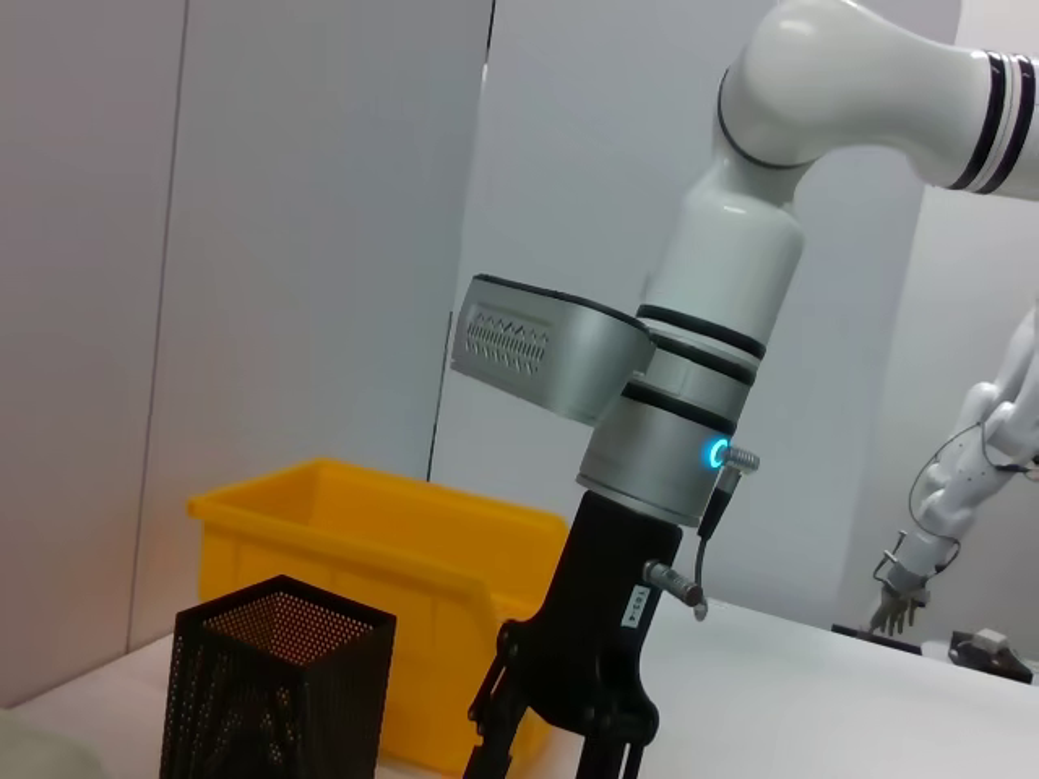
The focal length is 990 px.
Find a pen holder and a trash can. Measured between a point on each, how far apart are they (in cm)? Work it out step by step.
Pen holder: pixel (278, 684), depth: about 41.1 cm
Trash can: pixel (375, 520), depth: about 66.5 cm
Offset across the image: about 3.5 cm
Depth offset = 66.5 - 41.1 = 25.4 cm
Straight-line distance = sqrt(offset across the image^2 + depth offset^2) = sqrt(3.5^2 + 25.4^2) = 25.6 cm
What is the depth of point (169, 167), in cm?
57.5
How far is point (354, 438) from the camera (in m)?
0.845
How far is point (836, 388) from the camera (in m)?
0.874
